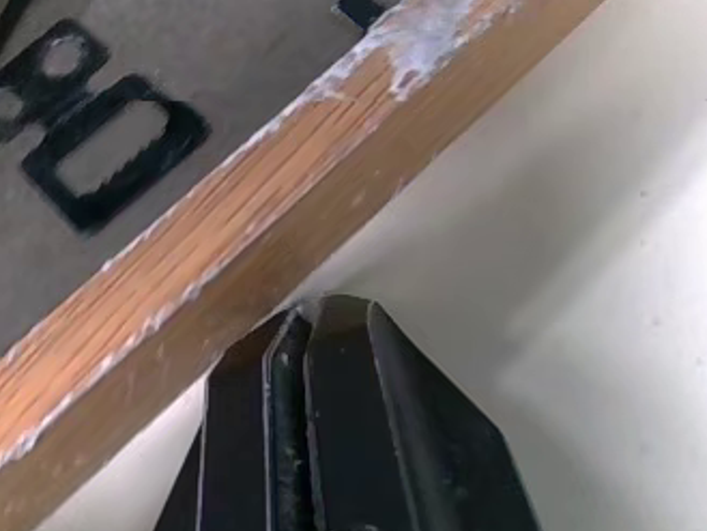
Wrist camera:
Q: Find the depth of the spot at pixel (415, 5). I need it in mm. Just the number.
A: 98
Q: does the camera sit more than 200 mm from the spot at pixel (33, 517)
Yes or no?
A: No
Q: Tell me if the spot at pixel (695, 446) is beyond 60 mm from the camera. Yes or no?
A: Yes
